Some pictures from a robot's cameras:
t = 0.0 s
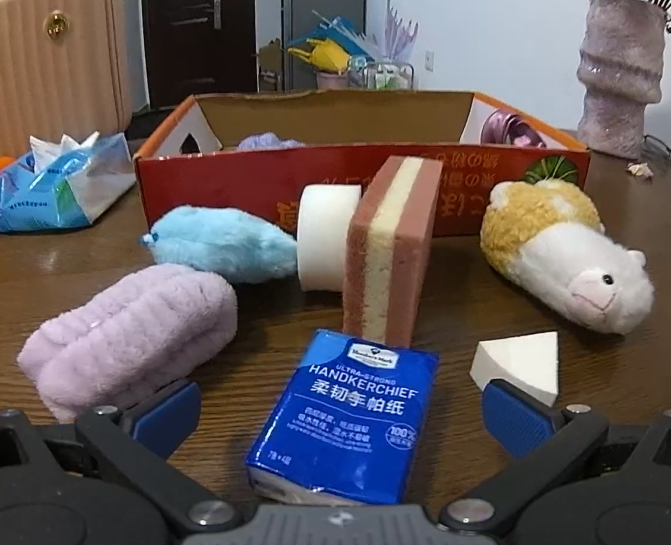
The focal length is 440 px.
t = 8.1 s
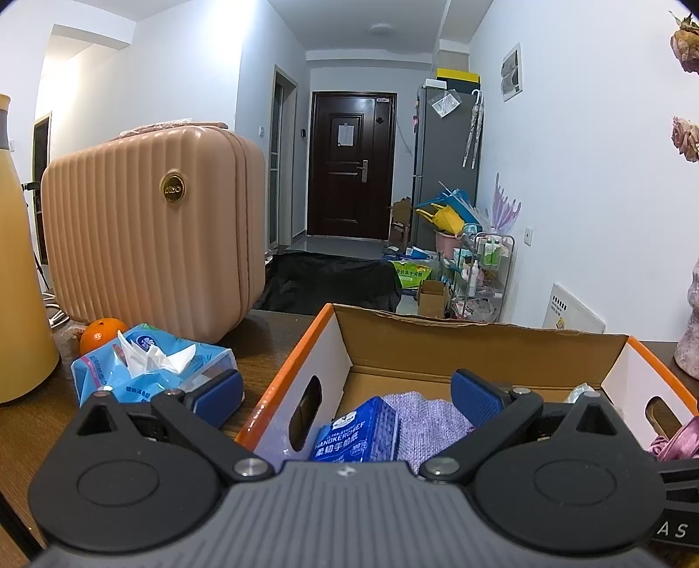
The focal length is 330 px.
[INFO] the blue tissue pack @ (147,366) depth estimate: 20.2 centimetres
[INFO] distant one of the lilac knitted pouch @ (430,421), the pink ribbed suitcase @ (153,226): the pink ribbed suitcase
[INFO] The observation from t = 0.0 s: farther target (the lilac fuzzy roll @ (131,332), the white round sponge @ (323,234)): the white round sponge
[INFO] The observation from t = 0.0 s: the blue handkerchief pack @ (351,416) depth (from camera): 15.4 centimetres
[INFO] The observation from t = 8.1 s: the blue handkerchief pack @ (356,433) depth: 18.1 centimetres
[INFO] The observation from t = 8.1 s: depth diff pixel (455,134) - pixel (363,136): -168.2 centimetres
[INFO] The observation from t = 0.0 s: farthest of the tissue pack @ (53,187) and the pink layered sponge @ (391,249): the tissue pack
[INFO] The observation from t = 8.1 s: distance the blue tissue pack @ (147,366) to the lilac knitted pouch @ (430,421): 20.5 centimetres
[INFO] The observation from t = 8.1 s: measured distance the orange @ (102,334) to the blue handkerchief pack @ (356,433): 26.5 centimetres
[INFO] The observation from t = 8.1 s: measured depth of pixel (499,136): 199.5 centimetres
